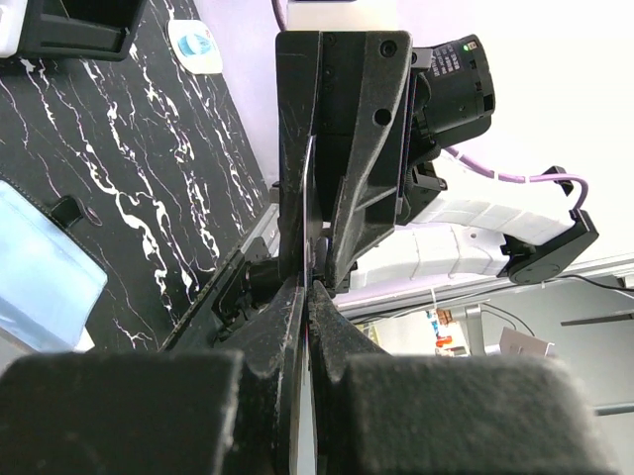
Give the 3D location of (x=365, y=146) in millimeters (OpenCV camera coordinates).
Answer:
(24, -41, 171)

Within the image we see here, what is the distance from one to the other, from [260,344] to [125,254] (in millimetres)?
286

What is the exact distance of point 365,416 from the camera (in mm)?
31

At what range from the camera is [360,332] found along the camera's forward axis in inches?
3.66

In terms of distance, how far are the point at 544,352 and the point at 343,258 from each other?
0.726m

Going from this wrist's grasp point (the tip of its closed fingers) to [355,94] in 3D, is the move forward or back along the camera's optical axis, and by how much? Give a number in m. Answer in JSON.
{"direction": "forward", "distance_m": 0.037}

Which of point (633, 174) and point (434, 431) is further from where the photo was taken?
point (633, 174)

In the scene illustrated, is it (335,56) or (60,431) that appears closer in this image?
(60,431)

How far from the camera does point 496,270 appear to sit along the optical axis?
479 mm

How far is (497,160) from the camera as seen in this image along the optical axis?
676mm

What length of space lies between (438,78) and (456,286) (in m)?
0.574

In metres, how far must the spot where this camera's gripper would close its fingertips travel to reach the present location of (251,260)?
0.415

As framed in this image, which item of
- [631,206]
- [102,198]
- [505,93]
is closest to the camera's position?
[102,198]

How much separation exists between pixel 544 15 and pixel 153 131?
0.591 meters

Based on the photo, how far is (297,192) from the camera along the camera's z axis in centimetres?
16.5

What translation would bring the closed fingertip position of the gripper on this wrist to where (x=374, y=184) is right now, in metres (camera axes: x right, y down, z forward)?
(0.036, -0.048, 0.053)

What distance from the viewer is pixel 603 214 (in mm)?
684

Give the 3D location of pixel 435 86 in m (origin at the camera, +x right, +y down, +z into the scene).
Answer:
(0.083, -0.102, 0.255)

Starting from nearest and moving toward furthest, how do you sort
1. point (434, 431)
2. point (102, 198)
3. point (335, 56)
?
point (434, 431) < point (335, 56) < point (102, 198)

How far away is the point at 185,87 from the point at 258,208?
21.9cm

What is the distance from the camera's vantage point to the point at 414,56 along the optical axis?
19.6 centimetres

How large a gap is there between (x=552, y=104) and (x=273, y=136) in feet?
1.548

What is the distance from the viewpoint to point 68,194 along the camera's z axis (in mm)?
286

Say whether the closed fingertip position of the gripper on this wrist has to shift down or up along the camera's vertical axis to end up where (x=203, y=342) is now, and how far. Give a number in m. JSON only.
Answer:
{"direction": "down", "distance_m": 0.089}

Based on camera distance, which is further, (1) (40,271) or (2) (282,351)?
(1) (40,271)

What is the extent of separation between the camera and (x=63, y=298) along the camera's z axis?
0.248m

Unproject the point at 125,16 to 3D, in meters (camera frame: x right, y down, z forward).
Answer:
(-0.156, -0.189, 0.324)
